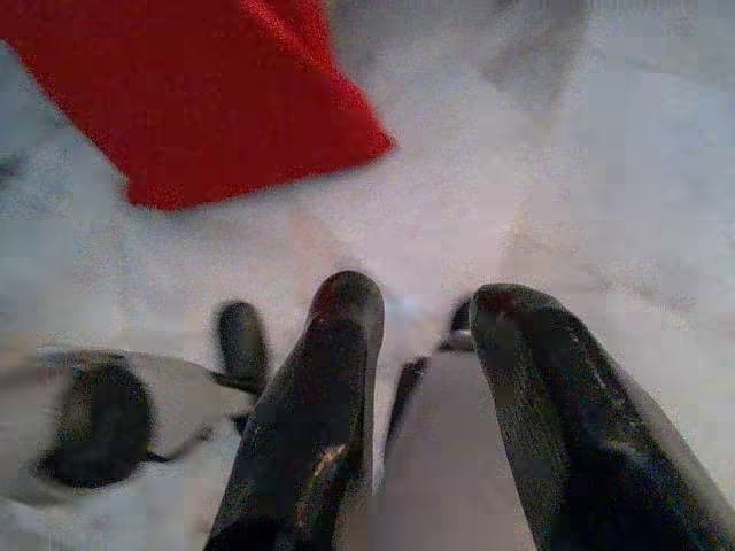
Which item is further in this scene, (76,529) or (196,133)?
(76,529)

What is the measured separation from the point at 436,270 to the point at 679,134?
1.174 feet

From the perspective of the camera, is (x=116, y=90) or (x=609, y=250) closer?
(x=116, y=90)

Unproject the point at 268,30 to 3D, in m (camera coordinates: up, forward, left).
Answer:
(0.221, 0.436, 0.090)

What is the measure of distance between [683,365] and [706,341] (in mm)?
42

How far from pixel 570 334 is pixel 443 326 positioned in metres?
0.563

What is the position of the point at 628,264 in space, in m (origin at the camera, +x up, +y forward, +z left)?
(0.002, 0.596, -0.341)

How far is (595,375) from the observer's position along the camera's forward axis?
6.3 centimetres

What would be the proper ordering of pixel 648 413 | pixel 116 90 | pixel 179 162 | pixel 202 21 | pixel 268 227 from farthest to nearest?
pixel 268 227 > pixel 179 162 > pixel 116 90 > pixel 202 21 > pixel 648 413

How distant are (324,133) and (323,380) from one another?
1.747ft

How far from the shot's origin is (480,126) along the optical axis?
615 mm

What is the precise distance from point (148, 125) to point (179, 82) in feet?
0.255

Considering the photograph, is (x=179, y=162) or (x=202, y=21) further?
(x=179, y=162)

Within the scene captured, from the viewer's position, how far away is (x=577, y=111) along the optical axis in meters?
0.613

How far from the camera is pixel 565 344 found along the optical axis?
0.068 m

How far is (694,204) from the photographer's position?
59.3 cm

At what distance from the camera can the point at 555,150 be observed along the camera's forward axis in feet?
2.008

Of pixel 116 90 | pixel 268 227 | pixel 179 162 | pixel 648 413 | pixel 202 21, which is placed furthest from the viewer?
pixel 268 227

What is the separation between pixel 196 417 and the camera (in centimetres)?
41.7

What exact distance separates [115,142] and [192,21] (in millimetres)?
200

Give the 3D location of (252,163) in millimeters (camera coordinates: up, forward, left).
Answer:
(129, 583, 141)

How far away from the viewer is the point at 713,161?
23.29 inches

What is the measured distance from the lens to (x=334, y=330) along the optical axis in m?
0.072
